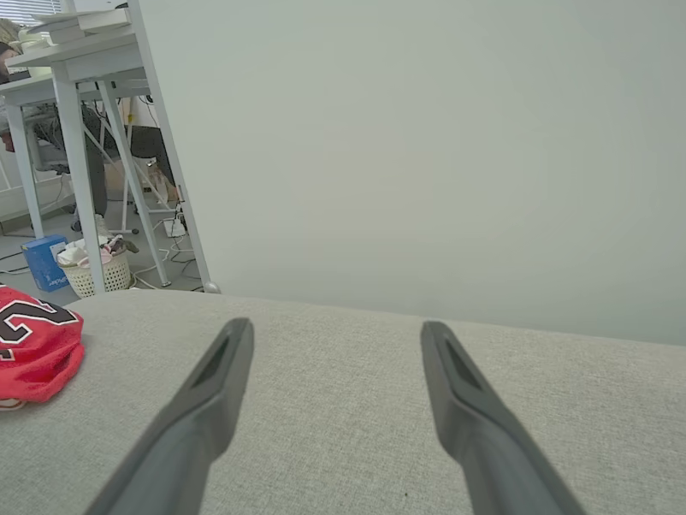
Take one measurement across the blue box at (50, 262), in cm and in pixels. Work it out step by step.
Actual size ≈ 20.9 cm
Endpoints: (42, 238), (58, 287)
Size in pixels = √((58 − 42)² + (287 − 238)²) = 52 px
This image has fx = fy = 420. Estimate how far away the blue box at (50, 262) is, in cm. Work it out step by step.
Distance = focal length × actual size / size in pixels = 420 × 20.9 / 52 = 168.8 cm
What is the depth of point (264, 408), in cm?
32.9
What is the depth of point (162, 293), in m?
0.617
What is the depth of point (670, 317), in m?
0.522
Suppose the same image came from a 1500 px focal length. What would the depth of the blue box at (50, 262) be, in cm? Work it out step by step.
Distance = focal length × actual size / size in pixels = 1500 × 20.9 / 52 = 602.9 cm
